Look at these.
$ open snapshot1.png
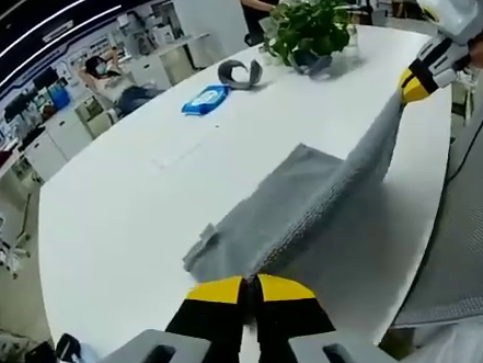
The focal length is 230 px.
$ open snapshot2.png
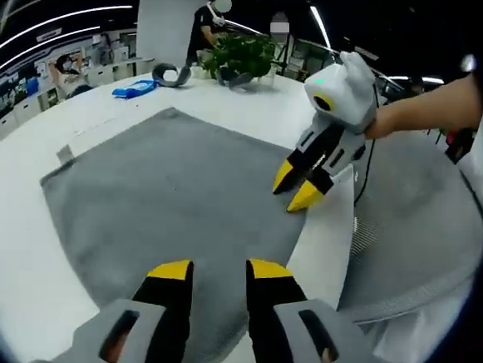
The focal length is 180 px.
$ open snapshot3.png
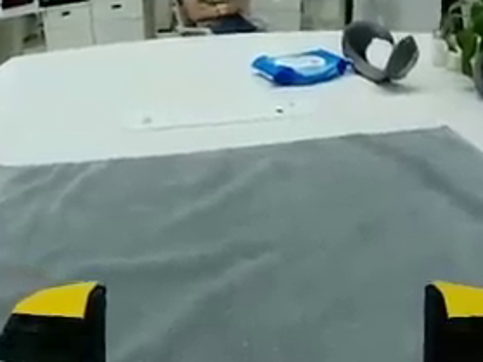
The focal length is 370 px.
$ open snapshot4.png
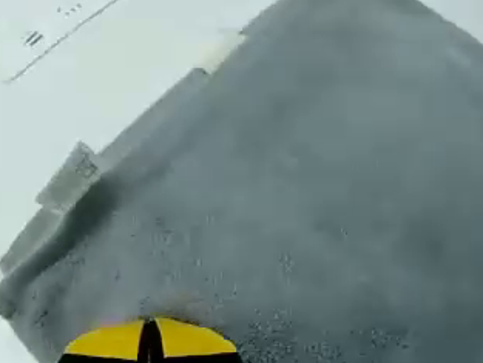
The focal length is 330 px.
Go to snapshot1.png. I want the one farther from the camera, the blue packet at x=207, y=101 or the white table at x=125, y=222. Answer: The blue packet.
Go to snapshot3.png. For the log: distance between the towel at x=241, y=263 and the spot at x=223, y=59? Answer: About 60.9 cm.
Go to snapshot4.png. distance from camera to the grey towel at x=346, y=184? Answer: About 15.9 cm.
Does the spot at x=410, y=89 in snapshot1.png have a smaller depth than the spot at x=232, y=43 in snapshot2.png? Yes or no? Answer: Yes.
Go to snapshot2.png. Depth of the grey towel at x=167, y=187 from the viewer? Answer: About 21.9 cm.
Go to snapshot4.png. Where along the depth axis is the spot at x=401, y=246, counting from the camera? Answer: About 14.6 cm.
